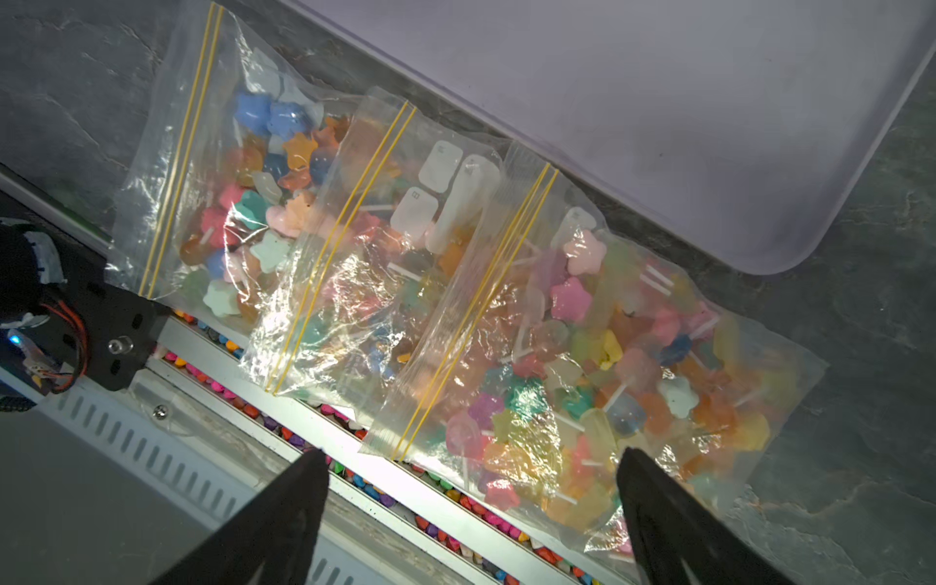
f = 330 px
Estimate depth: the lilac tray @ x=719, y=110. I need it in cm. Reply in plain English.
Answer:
From the viewpoint of this photo, the lilac tray @ x=719, y=110 is 19.9cm away.
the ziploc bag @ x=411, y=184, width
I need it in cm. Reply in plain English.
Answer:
The true width of the ziploc bag @ x=411, y=184 is 8.3cm.
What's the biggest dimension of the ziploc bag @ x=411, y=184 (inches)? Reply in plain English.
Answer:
From one end to the other, the ziploc bag @ x=411, y=184 is roughly 6.8in.
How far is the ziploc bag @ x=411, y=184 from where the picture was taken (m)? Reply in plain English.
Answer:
From the viewpoint of this photo, the ziploc bag @ x=411, y=184 is 0.188m away.
